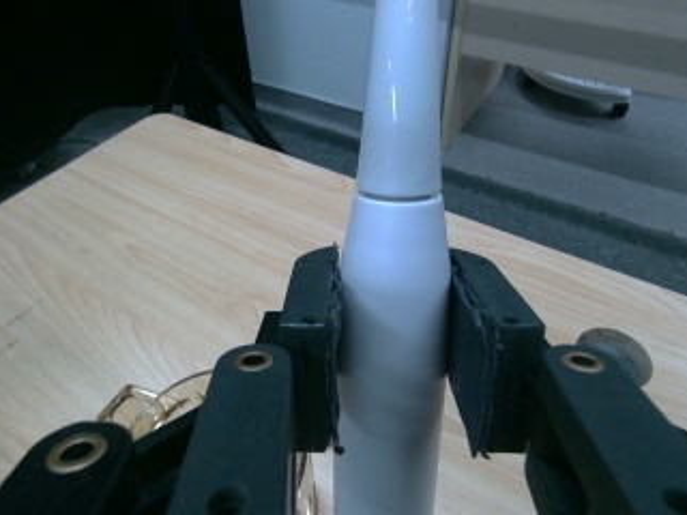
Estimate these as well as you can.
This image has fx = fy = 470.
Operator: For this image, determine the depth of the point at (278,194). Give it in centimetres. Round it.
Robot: 46 centimetres or so.
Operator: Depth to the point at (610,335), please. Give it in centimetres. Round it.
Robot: Roughly 34 centimetres.
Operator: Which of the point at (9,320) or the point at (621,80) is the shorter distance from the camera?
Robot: Looks like the point at (9,320).
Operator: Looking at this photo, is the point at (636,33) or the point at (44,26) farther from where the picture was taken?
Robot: I think the point at (44,26).
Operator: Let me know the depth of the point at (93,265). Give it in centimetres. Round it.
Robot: Somewhere near 40 centimetres.
